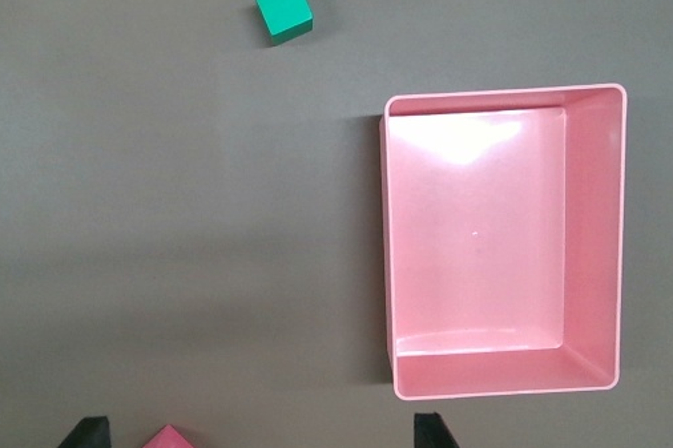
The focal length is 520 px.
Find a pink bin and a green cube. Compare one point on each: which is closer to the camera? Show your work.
Pink bin: pixel (504, 180), depth: about 61.9 cm
Green cube: pixel (283, 5), depth: about 56.0 cm
Depths: 56.0 < 61.9
Answer: green cube
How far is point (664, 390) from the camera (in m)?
0.651
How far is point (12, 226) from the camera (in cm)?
63.8
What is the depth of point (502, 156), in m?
0.615
